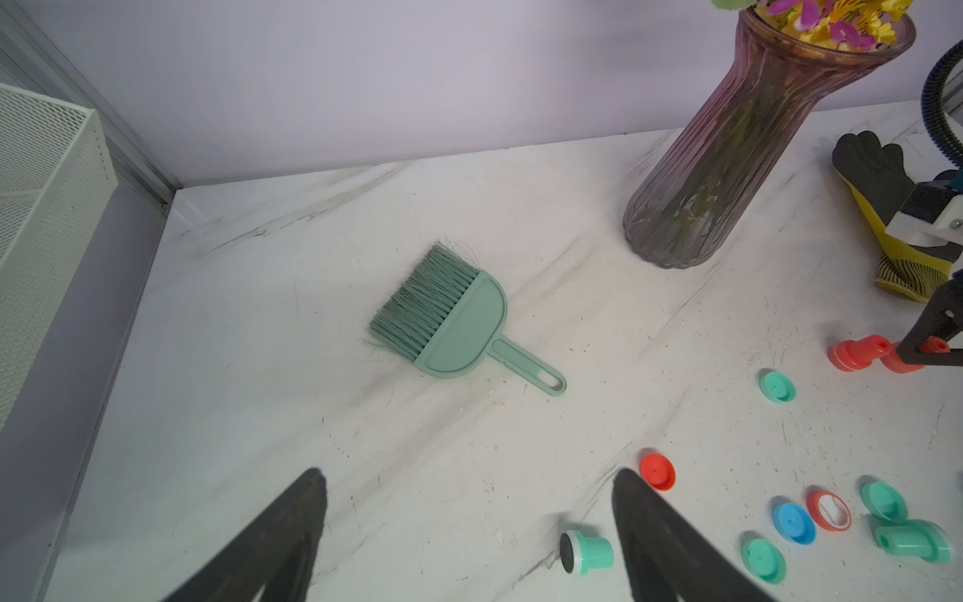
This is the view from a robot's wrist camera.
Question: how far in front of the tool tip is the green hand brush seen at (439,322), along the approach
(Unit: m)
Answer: 0.234 meters

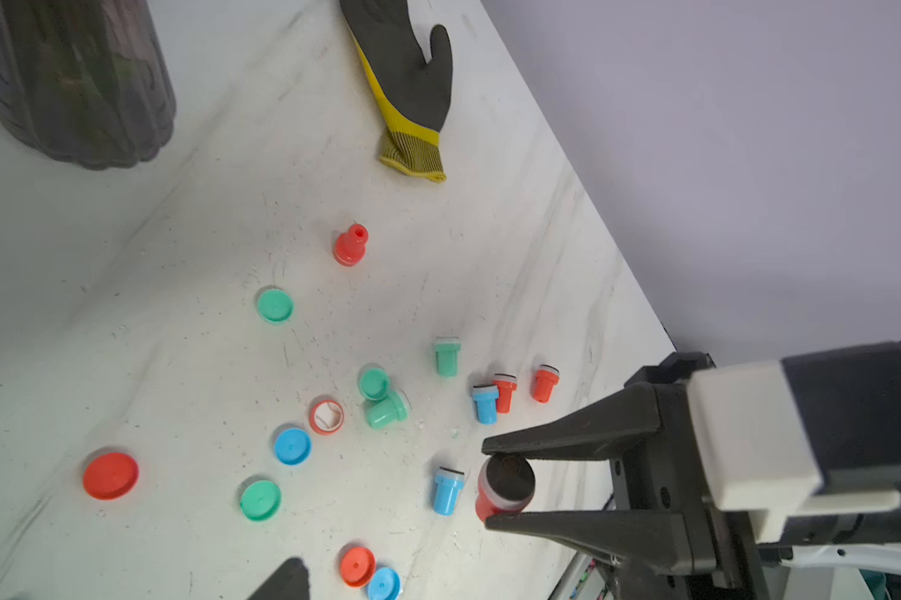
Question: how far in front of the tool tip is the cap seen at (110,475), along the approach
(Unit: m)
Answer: 0.132 meters

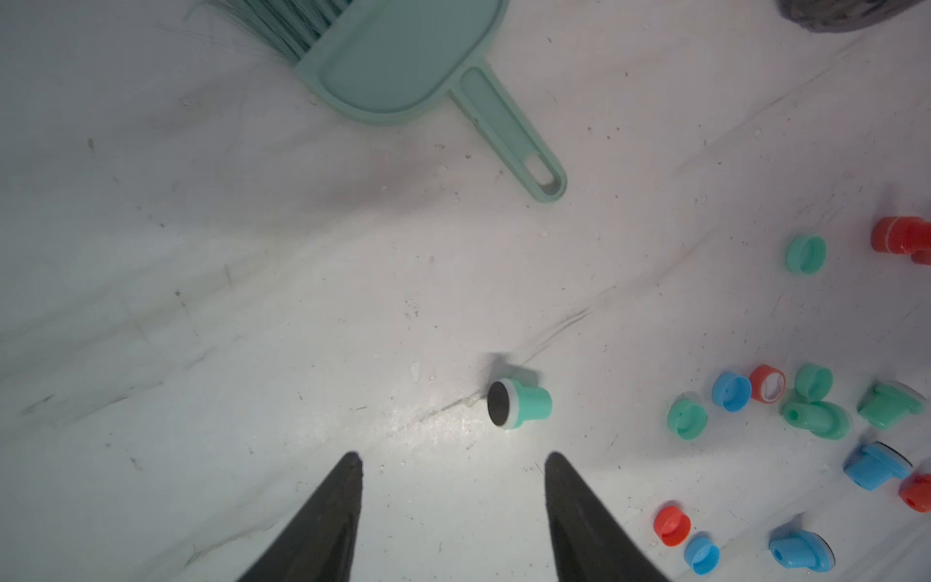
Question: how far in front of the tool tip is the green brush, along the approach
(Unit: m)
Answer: 0.123 meters

